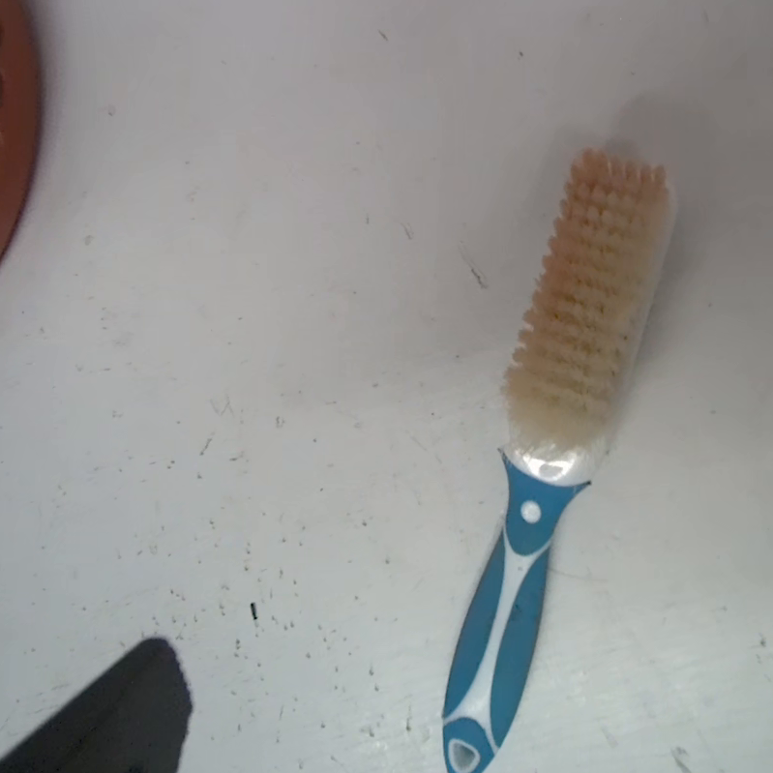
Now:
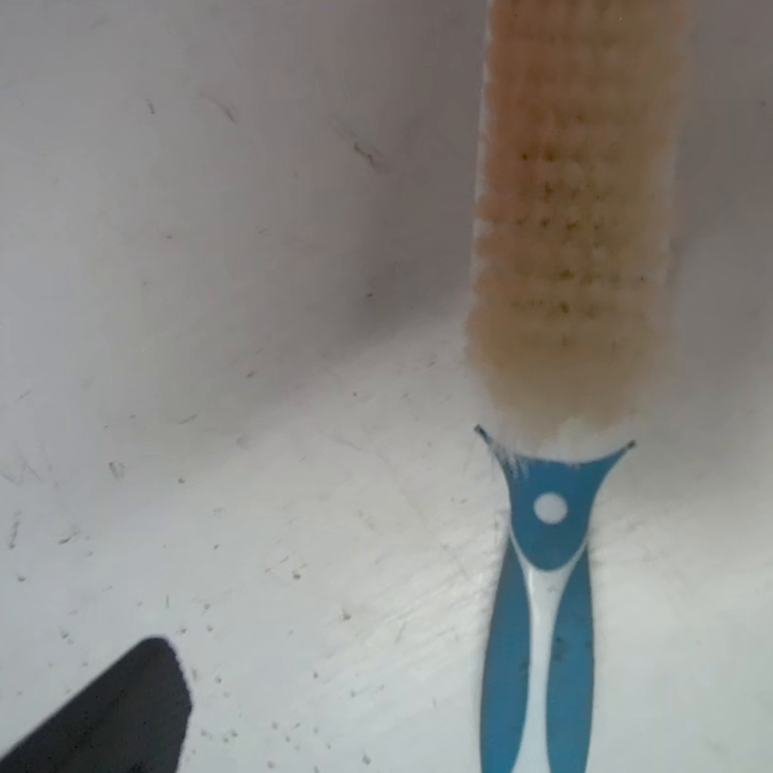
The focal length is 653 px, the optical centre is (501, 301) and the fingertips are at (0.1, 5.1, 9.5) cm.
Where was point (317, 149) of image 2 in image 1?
[450, 266]
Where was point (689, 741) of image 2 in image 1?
[591, 725]
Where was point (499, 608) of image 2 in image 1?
[484, 577]
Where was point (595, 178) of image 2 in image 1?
[588, 316]
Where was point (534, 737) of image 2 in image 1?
[486, 673]
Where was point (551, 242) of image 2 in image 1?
[559, 342]
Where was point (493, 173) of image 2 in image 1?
[537, 300]
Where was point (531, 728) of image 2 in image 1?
[485, 666]
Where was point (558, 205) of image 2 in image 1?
[566, 325]
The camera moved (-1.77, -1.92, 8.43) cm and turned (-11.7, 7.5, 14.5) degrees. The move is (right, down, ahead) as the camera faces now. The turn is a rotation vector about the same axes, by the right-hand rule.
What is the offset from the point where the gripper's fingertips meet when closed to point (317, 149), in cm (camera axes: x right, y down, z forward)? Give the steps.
Same point in image 1: (450, 266)
Lens distortion: small
Without the rotation = (450, 266) rotated by (11.7, -7.5, -14.5) degrees = (335, 154)
Disparity in x = 335 − 317 = 18 px
Pixels from centre = 335 − 501 = -166 px
Depth = (focal length × move right − pixels from centre × move ahead) ÷ disparity = (653 × (-1.77) − (-166) × 8.43) ÷ 18 = (-1155.81 − (-1399.38)) ÷ 18 = 243.57 ÷ 18 = 13.5 cm
Right of the camera ≈ -3.9 cm
Down from the camera ≈ -2.9 cm
From the fingertips = (right, down, depth) − fingertips = (-3.9, -2.9, 13.5) − (0.1, 5.1, 9.5) = (-4.0, -8.0, 4.0) cm
Between the fingers? no
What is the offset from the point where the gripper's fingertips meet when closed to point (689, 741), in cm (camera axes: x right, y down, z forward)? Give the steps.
Same point in image 1: (591, 725)
Lens distortion: small
Without the rotation = (591, 725) rotated by (11.7, -7.5, -14.5) degrees = (577, 531)
Disparity in y = 531 − 741 = -210 px
Pixels from centre = 531 − 301 = 230 px
Depth = (focal length × move down − pixels from centre × move ahead) ÷ disparity = (653 × (-1.92) − 230 × 8.43) ÷ (-210) = (-1253.76 − 1938.9) ÷ (-210) = -3192.66 ÷ (-210) = 15.2 cm
Right of the camera ≈ 4.4 cm
Down from the camera ≈ 9.6 cm
From the fingertips = (right, down, depth) − fingertips = (4.4, 9.6, 15.2) − (0.1, 5.1, 9.5) = (4.3, 4.5, 5.7) cm
Between the fingers? no
